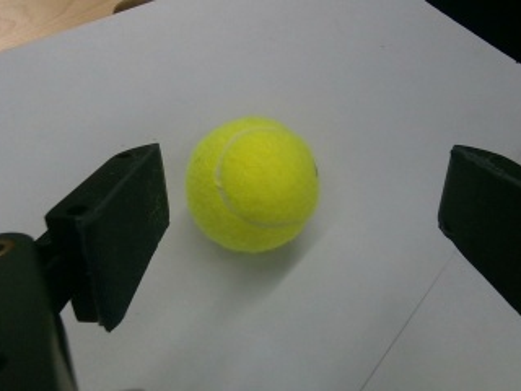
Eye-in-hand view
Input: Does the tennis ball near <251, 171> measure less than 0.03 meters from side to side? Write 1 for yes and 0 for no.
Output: 0
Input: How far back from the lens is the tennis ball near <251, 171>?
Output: 0.150 meters
